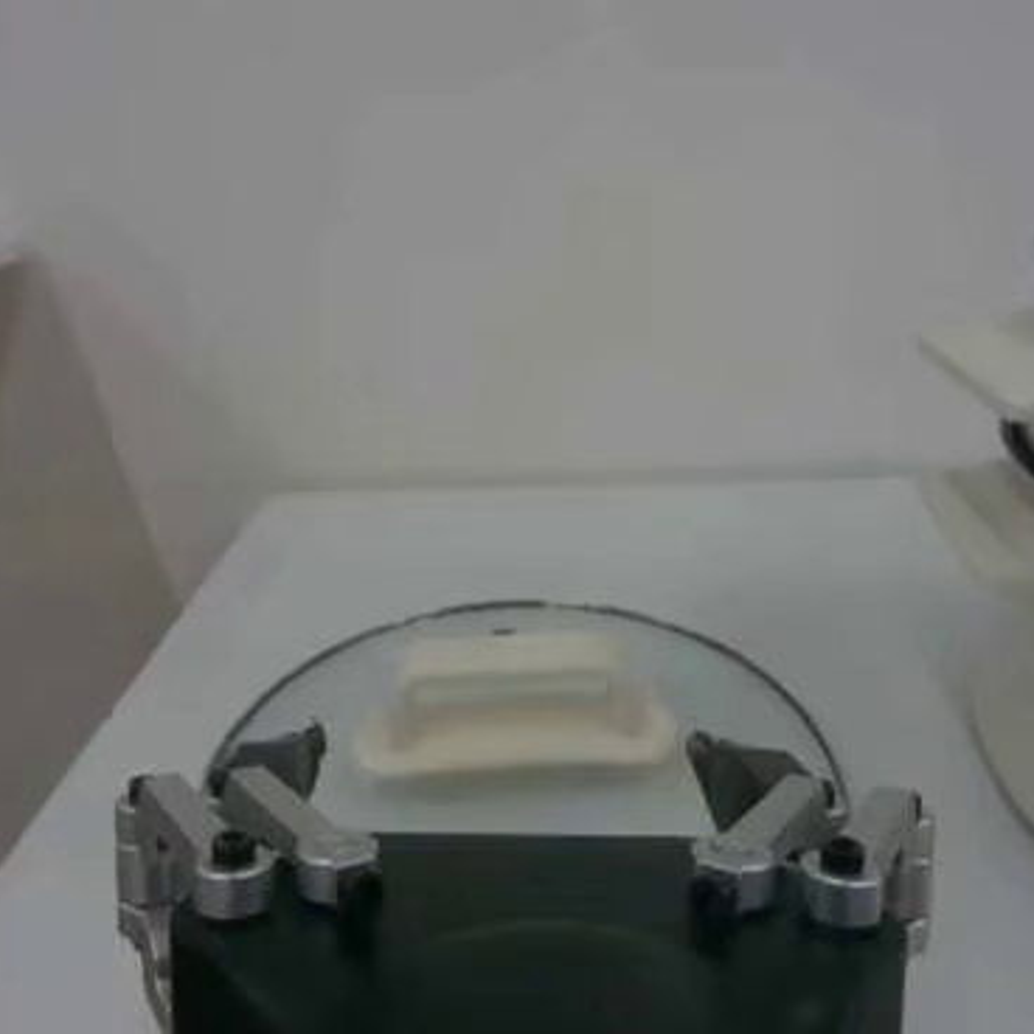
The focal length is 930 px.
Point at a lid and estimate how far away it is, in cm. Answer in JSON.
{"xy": [605, 667], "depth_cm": 37.6}
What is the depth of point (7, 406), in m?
0.727
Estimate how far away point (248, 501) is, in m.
0.738
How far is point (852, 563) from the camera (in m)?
0.561
